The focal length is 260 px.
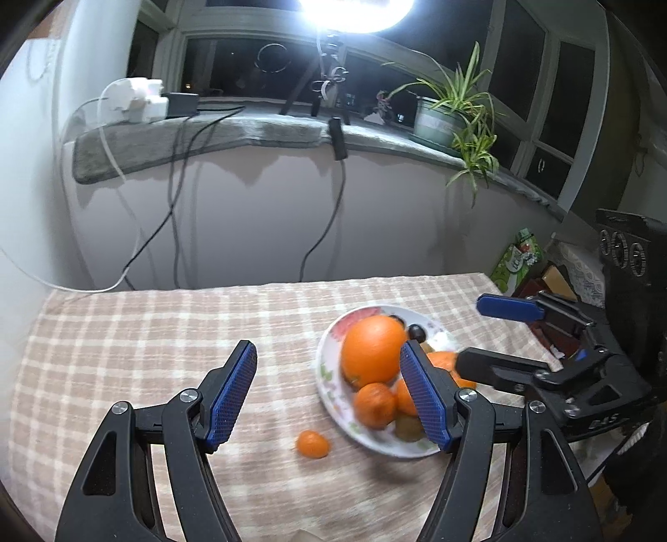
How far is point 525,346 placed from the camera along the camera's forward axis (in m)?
0.33

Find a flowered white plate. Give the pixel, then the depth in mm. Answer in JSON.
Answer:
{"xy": [323, 377], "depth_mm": 216}

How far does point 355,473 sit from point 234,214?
40.6 cm

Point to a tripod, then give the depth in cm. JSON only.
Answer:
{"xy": [321, 91], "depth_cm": 34.2}

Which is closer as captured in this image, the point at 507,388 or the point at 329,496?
the point at 507,388

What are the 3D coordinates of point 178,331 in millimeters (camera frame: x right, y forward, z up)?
(-167, 246, -61)

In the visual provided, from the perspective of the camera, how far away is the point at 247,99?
33.96 inches

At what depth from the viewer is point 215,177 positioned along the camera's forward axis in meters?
0.35

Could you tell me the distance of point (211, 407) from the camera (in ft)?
0.23

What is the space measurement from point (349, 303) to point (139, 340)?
0.27m

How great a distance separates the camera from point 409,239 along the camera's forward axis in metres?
0.58

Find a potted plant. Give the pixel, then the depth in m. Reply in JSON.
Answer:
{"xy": [442, 121], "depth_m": 0.450}

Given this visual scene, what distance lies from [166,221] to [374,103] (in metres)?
1.04

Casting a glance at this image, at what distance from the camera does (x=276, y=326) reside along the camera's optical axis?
0.29 meters

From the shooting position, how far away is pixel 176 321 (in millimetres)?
254

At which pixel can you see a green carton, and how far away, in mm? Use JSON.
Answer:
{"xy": [517, 261], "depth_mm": 699}

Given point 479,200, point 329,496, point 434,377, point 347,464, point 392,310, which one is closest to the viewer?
point 434,377

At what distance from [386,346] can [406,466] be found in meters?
0.12

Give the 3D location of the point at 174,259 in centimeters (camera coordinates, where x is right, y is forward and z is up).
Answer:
(-28.8, 41.9, 3.3)

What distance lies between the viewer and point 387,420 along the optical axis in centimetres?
18.1

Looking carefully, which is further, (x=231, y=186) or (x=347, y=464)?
(x=231, y=186)
